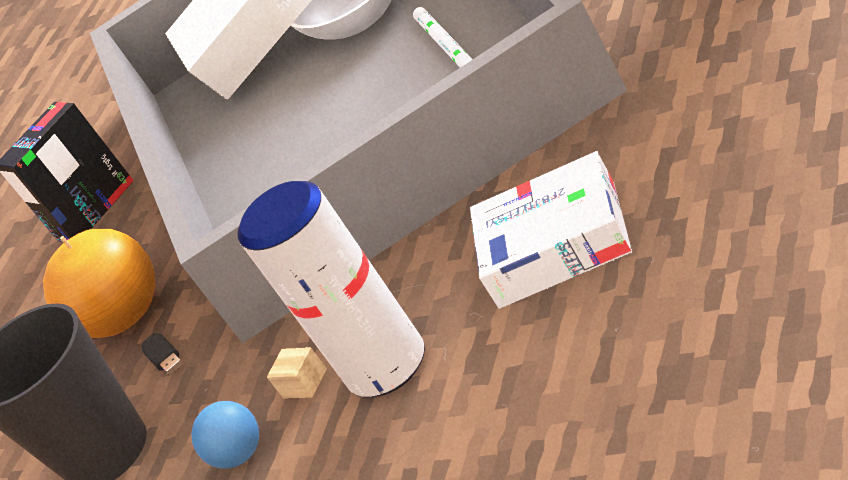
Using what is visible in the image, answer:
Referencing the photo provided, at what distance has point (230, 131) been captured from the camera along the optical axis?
128.2cm

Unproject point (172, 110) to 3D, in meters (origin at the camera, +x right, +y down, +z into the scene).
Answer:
(-0.207, -0.106, 1.355)

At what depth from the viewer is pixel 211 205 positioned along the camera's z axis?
1214mm

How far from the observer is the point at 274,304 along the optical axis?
1067 millimetres

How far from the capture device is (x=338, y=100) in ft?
4.06

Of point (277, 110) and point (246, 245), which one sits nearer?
point (246, 245)

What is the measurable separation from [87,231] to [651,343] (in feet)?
1.43

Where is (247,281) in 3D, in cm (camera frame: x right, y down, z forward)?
(-11.3, 2.6, 105.2)

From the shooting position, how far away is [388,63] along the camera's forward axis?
124.2 cm

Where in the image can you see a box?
(64, 171)

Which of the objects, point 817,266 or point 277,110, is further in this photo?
point 277,110

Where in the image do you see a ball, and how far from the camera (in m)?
[225, 434], 0.958 m

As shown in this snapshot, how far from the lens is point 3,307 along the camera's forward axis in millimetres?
1257

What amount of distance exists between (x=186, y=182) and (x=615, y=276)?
394 millimetres

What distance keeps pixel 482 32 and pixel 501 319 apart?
314mm

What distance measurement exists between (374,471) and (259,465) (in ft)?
0.28

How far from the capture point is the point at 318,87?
4.154 feet

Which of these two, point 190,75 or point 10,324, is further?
point 190,75

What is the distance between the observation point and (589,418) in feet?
2.86
